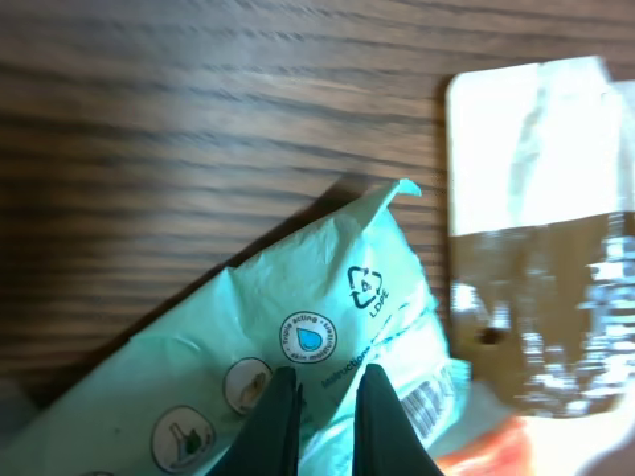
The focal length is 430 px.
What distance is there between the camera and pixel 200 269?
4.00 inches

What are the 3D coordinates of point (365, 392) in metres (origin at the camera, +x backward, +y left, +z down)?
(-0.076, -0.008, 0.027)

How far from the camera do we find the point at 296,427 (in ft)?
0.24

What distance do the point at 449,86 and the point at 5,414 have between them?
0.442ft

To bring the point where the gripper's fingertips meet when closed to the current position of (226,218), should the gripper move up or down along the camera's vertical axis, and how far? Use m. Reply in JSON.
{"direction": "up", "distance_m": 0.039}

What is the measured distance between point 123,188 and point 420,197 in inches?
3.06

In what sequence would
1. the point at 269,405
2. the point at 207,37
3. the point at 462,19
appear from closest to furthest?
the point at 269,405 < the point at 207,37 < the point at 462,19

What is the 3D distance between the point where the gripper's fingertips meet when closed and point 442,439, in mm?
50

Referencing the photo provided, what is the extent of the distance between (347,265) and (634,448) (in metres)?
0.21

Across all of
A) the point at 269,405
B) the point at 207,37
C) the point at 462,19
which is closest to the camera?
the point at 269,405

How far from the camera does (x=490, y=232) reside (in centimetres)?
12.8

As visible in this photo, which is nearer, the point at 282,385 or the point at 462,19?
the point at 282,385

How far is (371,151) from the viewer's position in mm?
114

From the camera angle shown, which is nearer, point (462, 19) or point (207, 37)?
point (207, 37)

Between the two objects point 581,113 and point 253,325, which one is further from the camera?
point 581,113

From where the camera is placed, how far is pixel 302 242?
9.5 centimetres

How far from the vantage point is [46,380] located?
0.09 m

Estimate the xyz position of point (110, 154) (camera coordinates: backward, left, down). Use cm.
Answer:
(-8.8, 4.3, -1.8)

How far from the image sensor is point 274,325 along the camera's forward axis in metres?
0.09

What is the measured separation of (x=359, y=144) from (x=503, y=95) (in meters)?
0.04

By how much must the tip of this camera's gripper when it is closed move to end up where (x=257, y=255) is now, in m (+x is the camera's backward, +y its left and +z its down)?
(-0.005, 0.010, -0.030)

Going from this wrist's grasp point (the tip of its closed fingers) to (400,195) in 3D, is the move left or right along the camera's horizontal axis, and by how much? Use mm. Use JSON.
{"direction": "right", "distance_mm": 27}

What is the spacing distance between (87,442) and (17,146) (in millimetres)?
60

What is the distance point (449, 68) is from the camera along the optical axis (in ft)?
0.39

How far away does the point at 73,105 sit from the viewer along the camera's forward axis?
0.08 meters

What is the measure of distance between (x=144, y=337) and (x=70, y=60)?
5.9cm

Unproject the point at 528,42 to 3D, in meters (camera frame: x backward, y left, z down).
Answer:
(-0.127, -0.062, -0.057)
